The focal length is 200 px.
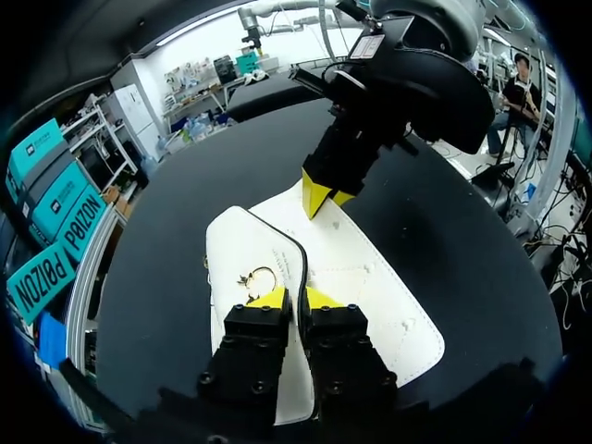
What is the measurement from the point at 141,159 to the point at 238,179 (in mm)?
3906

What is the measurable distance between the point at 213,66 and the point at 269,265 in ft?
18.08

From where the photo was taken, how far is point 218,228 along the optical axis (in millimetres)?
174

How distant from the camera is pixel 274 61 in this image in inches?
135.16

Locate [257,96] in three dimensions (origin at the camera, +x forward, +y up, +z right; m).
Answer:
(0.893, 0.667, -0.205)

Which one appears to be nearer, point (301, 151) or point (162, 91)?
point (301, 151)

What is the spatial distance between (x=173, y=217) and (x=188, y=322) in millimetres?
210

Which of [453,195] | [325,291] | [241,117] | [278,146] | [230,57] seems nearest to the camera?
[325,291]

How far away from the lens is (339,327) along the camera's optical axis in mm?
72

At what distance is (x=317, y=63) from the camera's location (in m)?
3.69

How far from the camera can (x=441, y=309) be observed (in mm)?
123

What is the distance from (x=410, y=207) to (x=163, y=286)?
334mm

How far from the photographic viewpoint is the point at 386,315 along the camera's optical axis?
95 millimetres

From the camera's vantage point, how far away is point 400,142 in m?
0.14

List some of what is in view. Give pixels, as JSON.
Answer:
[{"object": "gold ring clasp", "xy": [258, 277]}]

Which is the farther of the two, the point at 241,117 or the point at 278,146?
the point at 241,117

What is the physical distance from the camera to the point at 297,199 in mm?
186

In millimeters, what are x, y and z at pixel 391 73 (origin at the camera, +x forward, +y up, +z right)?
(73, 78, 51)
